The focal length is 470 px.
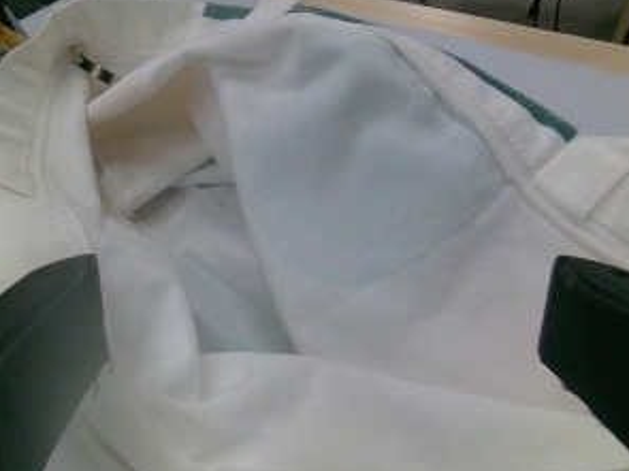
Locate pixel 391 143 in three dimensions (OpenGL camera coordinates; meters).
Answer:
(0.030, 0.036, -0.188)

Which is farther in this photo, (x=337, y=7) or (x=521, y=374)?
(x=337, y=7)

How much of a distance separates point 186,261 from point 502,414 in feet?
0.565

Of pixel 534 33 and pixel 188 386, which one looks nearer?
pixel 188 386

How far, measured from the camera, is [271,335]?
0.719ft

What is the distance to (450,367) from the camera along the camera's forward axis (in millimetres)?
169

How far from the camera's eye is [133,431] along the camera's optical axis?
127 millimetres

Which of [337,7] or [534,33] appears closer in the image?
[534,33]

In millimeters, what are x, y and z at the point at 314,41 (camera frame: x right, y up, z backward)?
(0, 80, -192)

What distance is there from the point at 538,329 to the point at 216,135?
0.560ft

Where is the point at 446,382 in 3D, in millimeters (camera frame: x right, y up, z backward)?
(46, -52, -166)

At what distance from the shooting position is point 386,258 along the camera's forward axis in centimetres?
18.3

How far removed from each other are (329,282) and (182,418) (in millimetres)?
74

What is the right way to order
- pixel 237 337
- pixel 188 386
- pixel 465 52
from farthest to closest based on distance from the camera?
1. pixel 465 52
2. pixel 237 337
3. pixel 188 386

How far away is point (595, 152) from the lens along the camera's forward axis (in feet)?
0.597

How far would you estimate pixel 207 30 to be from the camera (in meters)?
0.255

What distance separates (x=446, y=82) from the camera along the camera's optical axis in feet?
0.633

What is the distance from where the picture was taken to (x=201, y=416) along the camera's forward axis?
14.3cm

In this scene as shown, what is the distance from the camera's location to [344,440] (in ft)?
0.471

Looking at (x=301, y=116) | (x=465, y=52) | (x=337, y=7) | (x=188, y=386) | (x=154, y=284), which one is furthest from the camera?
(x=337, y=7)

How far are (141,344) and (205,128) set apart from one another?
13.5 centimetres

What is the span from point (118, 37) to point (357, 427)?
0.241 m

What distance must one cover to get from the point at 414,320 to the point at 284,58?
4.75 inches
